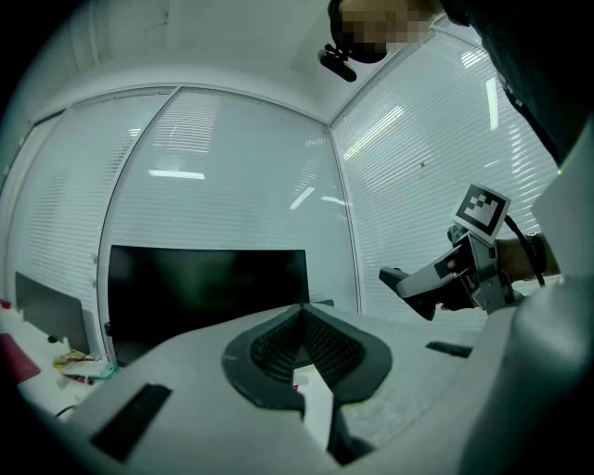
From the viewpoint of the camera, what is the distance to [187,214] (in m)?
0.471

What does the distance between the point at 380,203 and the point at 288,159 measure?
0.573 metres

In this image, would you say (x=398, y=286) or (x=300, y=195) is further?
(x=300, y=195)

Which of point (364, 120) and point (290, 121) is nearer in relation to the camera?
point (364, 120)

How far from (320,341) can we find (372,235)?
74.8 cm

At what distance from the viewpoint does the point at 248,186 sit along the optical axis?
0.612 meters

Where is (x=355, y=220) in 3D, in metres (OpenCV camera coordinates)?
(0.357, -0.098, 0.818)

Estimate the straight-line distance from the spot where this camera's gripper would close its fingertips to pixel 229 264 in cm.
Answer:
30.7

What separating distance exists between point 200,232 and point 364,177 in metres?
0.895

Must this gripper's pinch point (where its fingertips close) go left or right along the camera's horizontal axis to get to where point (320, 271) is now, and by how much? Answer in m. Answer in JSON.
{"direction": "right", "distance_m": 0.107}

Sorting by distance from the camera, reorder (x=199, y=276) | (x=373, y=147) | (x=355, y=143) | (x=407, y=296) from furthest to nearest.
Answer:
(x=355, y=143), (x=373, y=147), (x=199, y=276), (x=407, y=296)

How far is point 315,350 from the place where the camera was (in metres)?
0.084

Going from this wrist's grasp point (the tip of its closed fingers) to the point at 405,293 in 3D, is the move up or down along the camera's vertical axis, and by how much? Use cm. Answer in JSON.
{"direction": "down", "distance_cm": 2.3}

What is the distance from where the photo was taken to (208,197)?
0.522m

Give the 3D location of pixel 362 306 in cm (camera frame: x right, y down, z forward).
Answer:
(37.2, 40.5, 71.4)

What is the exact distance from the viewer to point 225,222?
535mm

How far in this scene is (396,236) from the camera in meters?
0.590

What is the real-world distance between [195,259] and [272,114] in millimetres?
1047

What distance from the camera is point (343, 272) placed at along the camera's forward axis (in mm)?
747

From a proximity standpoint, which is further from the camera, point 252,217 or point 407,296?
point 252,217

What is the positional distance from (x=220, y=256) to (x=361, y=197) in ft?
2.599

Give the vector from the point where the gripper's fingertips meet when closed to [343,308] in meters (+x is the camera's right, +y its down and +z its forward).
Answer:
(0.243, 0.341, 0.584)

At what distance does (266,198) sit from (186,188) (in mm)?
362

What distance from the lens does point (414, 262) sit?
0.506 metres

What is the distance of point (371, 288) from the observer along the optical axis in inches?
26.99

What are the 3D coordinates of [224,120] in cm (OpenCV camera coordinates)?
(-43.3, -68.6, 62.8)

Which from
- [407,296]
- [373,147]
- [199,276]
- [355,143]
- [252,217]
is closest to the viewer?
[407,296]
